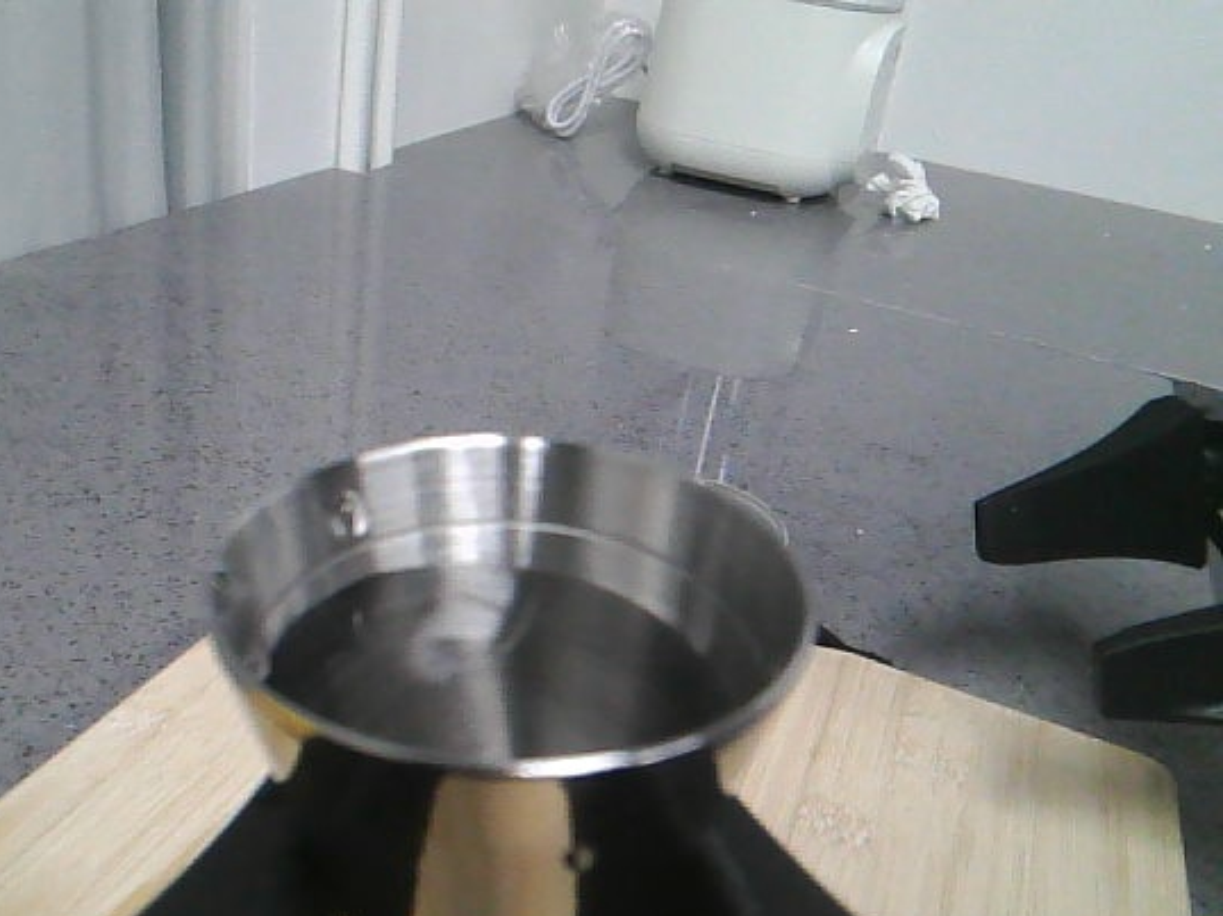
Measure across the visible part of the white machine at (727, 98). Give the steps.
True size ≈ 21.7 cm
Edge pixels: (642, 98), (885, 98)
Apparent size = 885 − 642 = 243 px
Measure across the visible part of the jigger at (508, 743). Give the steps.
True size ≈ 4.0 cm
Edge pixels: (219, 573), (667, 837)
Apparent size = √((667 − 219)² + (837 − 573)²) = 520 px
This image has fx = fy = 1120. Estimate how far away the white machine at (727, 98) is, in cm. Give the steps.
Distance = focal length × true size / apparent size = 1120 × 21.7 / 243 = 100.0 cm
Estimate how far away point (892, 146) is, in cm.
127.0
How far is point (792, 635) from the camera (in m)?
0.09
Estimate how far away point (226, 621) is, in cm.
8.6
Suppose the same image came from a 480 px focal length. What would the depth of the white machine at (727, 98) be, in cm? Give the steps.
Distance = focal length × true size / apparent size = 480 × 21.7 / 243 = 42.9 cm
